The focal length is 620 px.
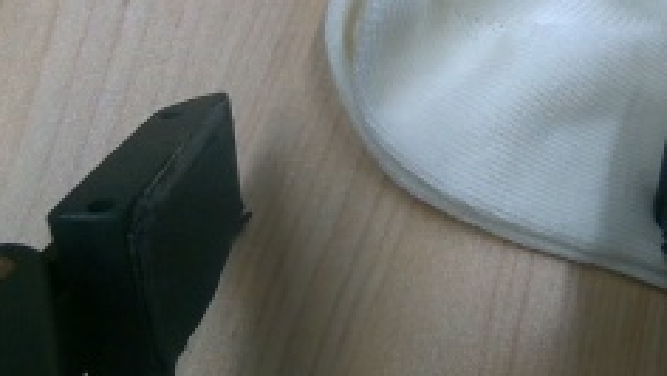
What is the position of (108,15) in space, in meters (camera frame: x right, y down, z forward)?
(-0.041, -0.032, 0.117)

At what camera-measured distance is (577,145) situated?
0.09 metres

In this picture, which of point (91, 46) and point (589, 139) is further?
point (91, 46)

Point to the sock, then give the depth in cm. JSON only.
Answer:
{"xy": [572, 52], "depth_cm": 9.1}

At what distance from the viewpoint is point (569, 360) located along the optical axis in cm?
9.7

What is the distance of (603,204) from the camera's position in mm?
95

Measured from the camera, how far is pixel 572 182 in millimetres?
97

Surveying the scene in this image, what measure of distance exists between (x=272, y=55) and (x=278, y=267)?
1.51 inches

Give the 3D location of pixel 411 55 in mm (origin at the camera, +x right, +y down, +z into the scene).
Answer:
(12, -20, 90)

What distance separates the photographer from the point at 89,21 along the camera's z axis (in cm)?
11.7

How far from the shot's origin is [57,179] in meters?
0.11

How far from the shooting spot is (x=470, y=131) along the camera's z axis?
91mm

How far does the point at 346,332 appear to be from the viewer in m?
0.10

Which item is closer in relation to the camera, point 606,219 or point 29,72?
point 606,219

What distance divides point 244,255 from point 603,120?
6.2 centimetres

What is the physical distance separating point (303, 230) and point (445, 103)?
32mm
